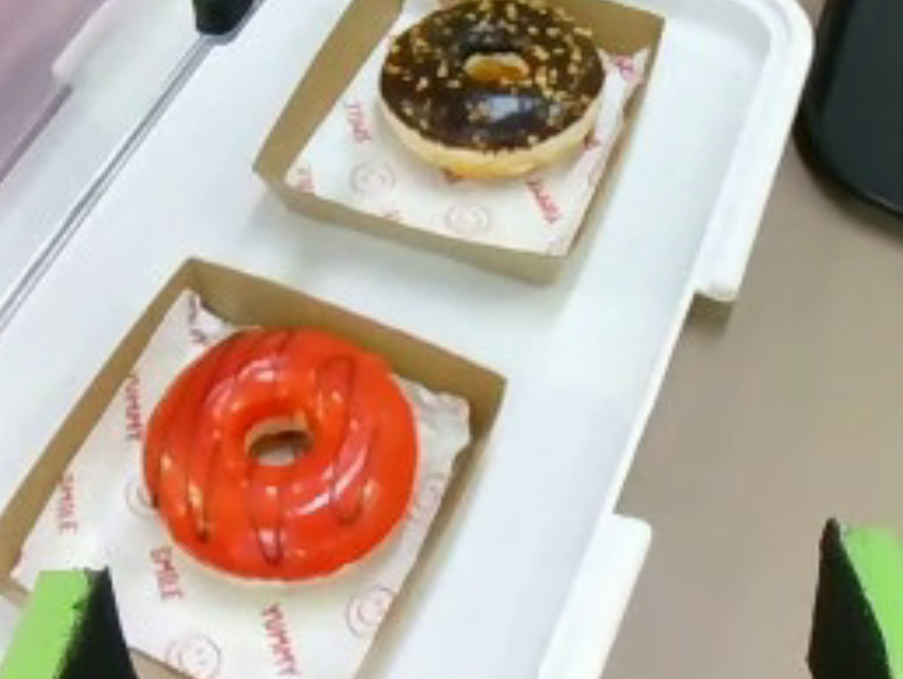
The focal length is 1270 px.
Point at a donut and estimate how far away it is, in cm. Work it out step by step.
Location: (281, 442)
Edges: (145, 455), (414, 455)
Size in the image = 414 - 145 = 269 px
Physical size ≈ 9.0 cm
Depth = focal length * physical size / size in the image = 1270 * 9.0 / 269 = 42.5 cm
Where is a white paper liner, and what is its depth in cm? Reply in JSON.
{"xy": [281, 649], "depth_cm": 40.3}
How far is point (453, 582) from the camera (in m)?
0.42
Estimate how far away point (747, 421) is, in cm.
45.4
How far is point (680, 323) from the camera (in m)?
0.46
